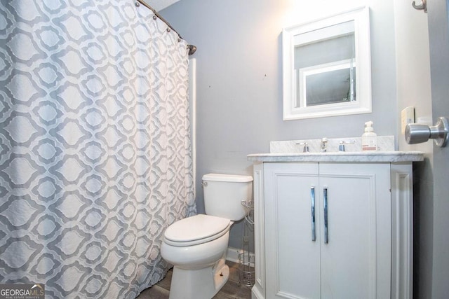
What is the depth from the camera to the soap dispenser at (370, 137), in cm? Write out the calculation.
Opposite edges: (369, 120), (369, 150)
Actual size across the line of sight ≈ 17.3 cm
Size in the image = 150 - 120 = 30 px
Focal length ≈ 180 px
Depth = focal length × actual size / size in the image = 180 × 17.3 / 30 = 103.8 cm
